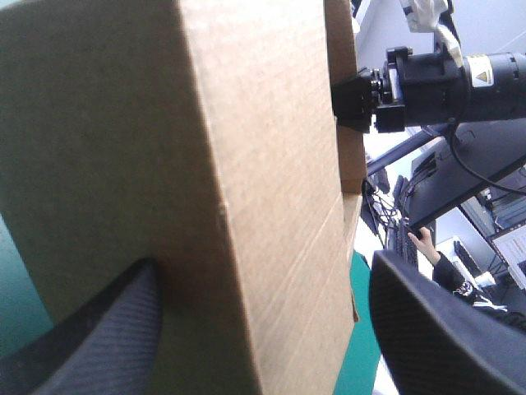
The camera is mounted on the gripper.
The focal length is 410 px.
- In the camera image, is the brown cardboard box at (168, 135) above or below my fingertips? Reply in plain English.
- In the camera image, the brown cardboard box at (168, 135) is above the fingertips.
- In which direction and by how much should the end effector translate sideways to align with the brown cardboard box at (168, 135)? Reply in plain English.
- The left/right displacement of the brown cardboard box at (168, 135) relative to the tool tip is 2.4 cm left.
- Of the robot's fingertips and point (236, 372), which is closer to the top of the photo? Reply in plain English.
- The robot's fingertips are closer to the top edge than point (236, 372).
